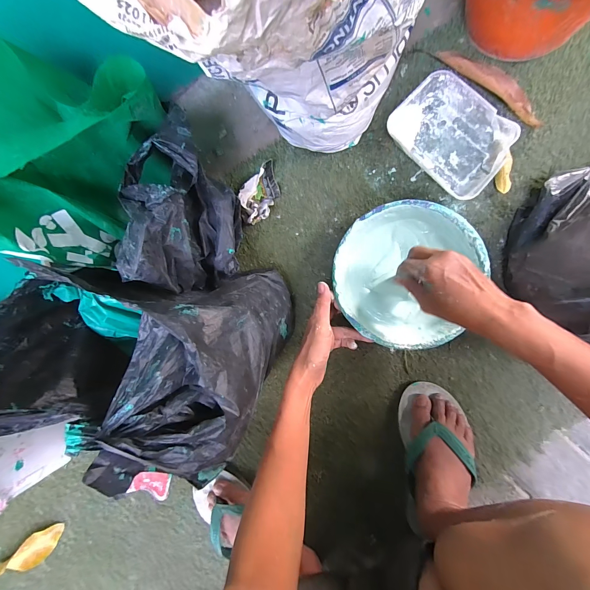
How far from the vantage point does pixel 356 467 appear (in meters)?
0.501

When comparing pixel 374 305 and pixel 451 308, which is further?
pixel 374 305

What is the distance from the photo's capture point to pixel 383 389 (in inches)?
19.26

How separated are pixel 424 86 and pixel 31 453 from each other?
32.63 inches

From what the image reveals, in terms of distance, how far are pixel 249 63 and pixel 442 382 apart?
0.481 metres

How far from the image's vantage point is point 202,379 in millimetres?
284

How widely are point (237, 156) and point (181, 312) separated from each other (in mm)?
331

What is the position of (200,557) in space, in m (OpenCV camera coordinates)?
(-0.177, 0.492, 0.562)

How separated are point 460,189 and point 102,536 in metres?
0.888

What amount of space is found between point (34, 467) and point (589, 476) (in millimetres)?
873

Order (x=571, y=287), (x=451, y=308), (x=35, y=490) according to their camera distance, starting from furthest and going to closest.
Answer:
(x=35, y=490) → (x=571, y=287) → (x=451, y=308)

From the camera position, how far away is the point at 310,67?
0.319m

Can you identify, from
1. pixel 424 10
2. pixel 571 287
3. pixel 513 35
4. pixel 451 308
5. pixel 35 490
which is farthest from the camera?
pixel 35 490

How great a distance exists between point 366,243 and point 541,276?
0.222m

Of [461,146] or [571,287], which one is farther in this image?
[461,146]

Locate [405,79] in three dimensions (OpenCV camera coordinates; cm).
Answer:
(17.3, -33.8, 47.3)

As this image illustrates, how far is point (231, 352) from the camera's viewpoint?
0.321 meters

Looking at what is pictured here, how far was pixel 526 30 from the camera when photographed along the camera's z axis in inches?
14.97

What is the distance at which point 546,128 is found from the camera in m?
0.437

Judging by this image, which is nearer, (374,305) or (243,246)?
(374,305)

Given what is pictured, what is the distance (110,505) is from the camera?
1.875 ft

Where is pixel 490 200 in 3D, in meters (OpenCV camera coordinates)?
(0.294, -0.142, 0.451)

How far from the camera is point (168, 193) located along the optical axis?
0.291m
